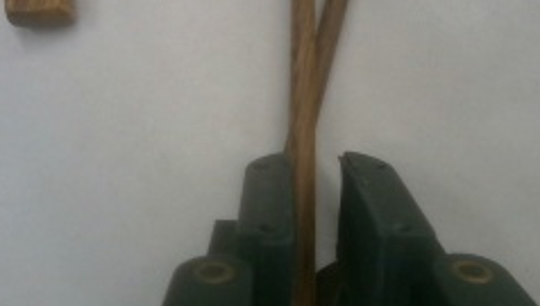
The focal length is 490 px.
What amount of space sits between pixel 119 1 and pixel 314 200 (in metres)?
0.079

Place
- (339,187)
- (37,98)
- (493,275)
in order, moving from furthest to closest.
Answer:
(37,98) > (339,187) > (493,275)

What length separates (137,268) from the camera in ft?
0.390

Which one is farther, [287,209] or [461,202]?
[461,202]

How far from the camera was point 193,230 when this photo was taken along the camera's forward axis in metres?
0.120

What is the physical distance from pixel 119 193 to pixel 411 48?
8.3 cm

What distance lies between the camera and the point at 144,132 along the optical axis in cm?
12.6

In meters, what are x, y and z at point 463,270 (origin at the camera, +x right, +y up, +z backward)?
(0.027, -0.017, -0.069)

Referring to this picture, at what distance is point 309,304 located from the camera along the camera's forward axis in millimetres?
95

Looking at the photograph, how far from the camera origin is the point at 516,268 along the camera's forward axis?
4.46 inches

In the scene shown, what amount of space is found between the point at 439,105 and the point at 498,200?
27 millimetres

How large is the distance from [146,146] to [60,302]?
43mm

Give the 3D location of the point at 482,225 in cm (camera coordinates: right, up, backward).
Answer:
(5.0, -1.7, -11.6)

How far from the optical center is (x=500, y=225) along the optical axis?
0.379 ft

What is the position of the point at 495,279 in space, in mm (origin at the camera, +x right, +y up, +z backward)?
(31, -17, -67)

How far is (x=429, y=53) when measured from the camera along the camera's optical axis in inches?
4.95

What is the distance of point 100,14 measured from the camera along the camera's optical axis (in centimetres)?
13.4

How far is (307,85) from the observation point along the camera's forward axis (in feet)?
0.404

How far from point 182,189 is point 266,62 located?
0.039 meters

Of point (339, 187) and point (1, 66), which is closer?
point (339, 187)

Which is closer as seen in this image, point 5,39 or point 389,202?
point 389,202

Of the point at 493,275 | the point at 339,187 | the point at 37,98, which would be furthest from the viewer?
the point at 37,98
